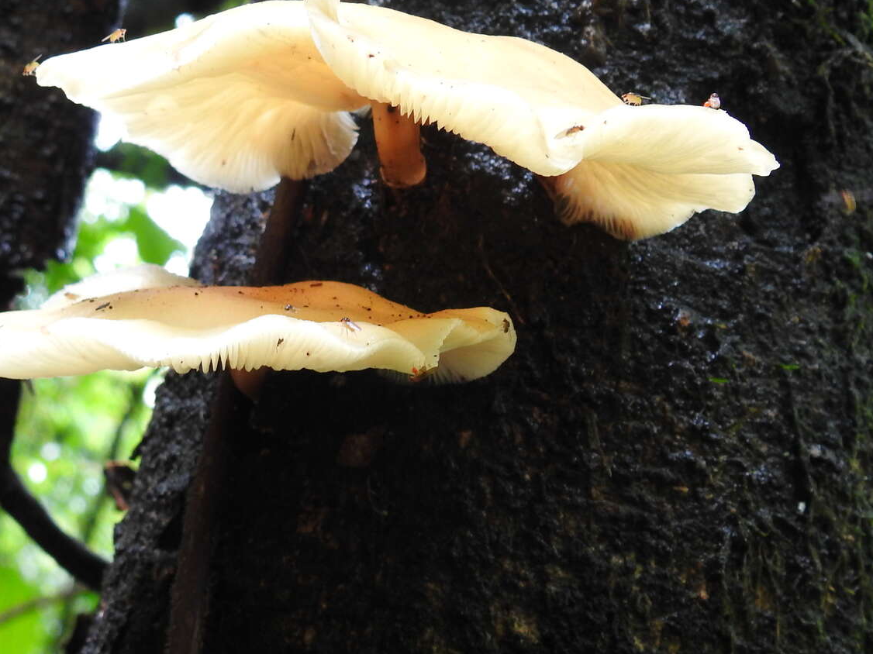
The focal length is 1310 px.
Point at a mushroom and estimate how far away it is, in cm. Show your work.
Pixel: (409, 77)
Edges: (40, 65), (771, 160)
Size in the image = √((771 - 40)² + (160 - 65)²) = 737 px
True size ≈ 12.5 cm
Depth = focal length × true size / size in the image = 1310 × 12.5 / 737 = 22.2 cm
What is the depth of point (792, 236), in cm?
26.2
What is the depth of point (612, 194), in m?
0.240
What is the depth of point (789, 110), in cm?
26.8
